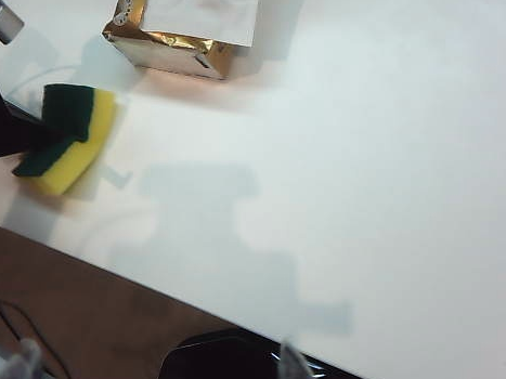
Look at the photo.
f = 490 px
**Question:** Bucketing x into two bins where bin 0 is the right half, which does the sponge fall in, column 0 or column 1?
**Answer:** Column 1.

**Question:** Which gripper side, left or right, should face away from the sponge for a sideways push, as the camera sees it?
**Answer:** Right.

